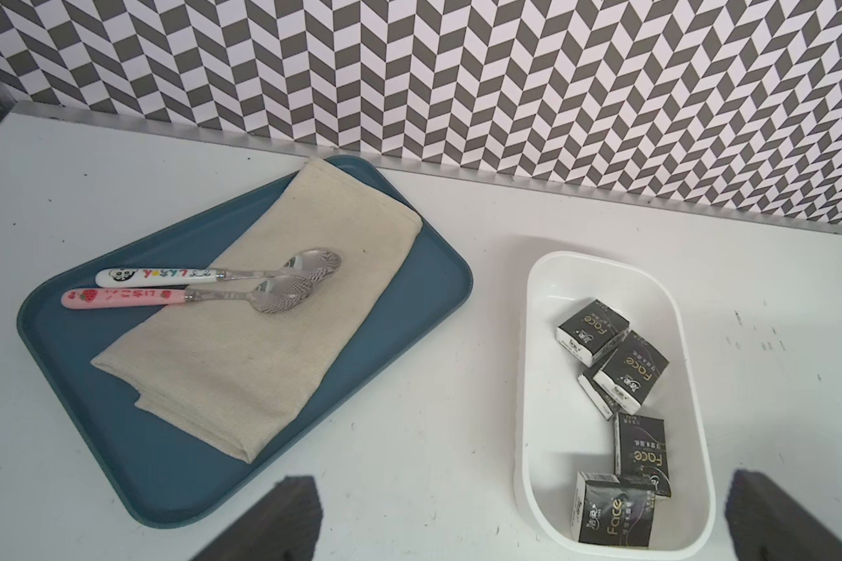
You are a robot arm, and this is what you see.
[request] how much further forward from the gripper tips to the beige cloth located at x=262, y=361
I need it in inches. No need to be exact.
[reply] 8 inches
[request] Does the TCP fall short of the tray located at x=414, y=295 after 7.5 inches along its heading? (Y/N)
[reply] Y
[request] Sideways distance, fingertips to the beige cloth located at x=262, y=361, in inches? No need to be exact.
[reply] left 7 inches
